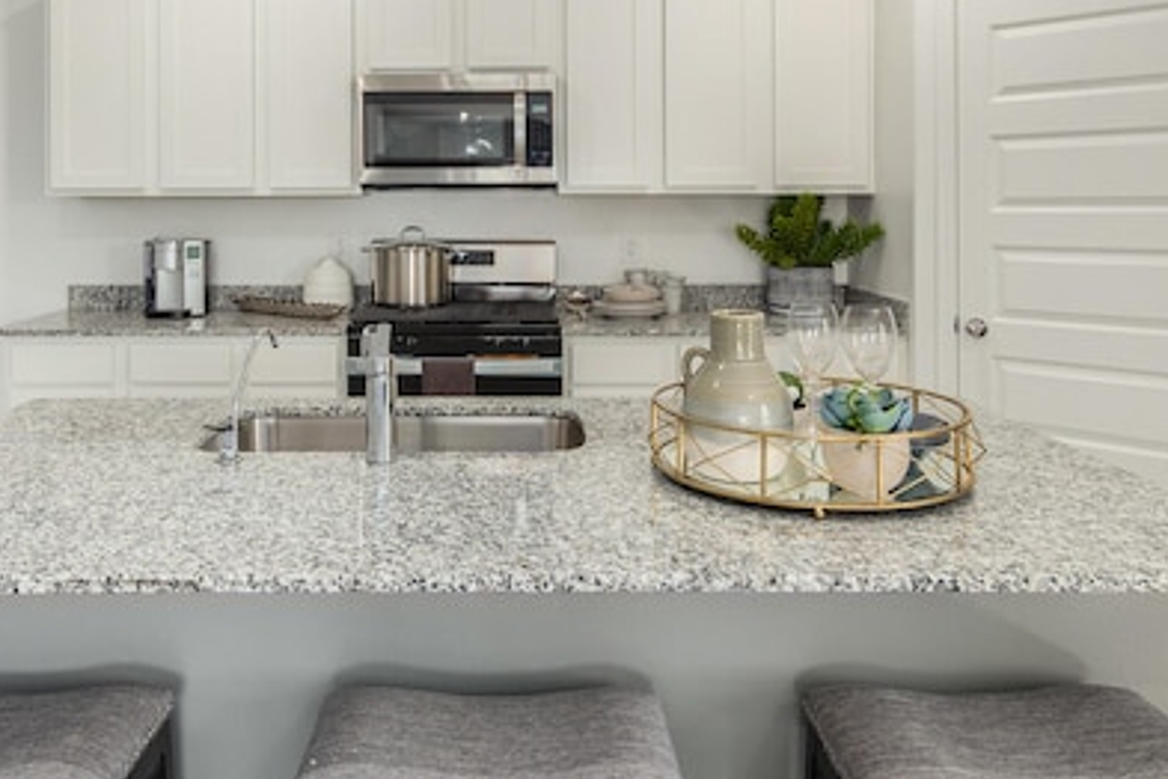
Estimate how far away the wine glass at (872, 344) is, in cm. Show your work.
Endpoints: (868, 304), (868, 382)
Actual span ≈ 11.0 cm
Apparent span = 382 - 304 = 78 px
Focal length ≈ 970 px
Distance = focal length * actual span / apparent span = 970 * 11.0 / 78 = 136.8 cm
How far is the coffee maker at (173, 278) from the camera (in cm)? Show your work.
Endpoints: (177, 237), (177, 319)
Actual span ≈ 30.7 cm
Apparent span = 319 - 237 = 82 px
Distance = focal length * actual span / apparent span = 970 * 30.7 / 82 = 363.2 cm
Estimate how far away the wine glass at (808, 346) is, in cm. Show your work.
Endpoints: (810, 305), (813, 397)
Actual span ≈ 13.3 cm
Apparent span = sqrt((813 - 810)^2 + (397 - 305)^2) = 92 px
Distance = focal length * actual span / apparent span = 970 * 13.3 / 92 = 140.2 cm
